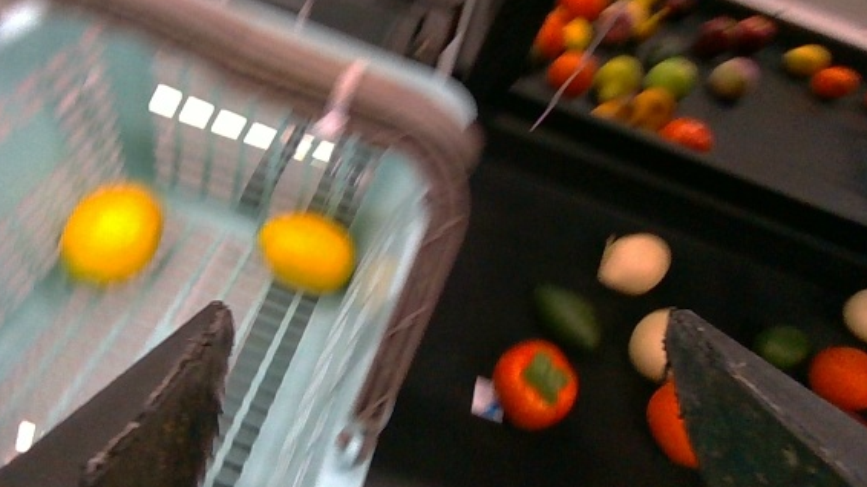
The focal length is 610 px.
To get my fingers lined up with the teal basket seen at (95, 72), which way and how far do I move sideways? Should be 20.4 cm to the left.
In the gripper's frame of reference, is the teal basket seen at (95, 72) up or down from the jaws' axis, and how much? Move 5.8 cm down.
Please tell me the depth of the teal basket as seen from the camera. It's roughly 39.5 cm from the lens.
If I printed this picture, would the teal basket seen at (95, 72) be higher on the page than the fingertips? Yes.
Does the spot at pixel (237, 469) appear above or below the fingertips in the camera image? In the camera image, the spot at pixel (237, 469) is below the fingertips.
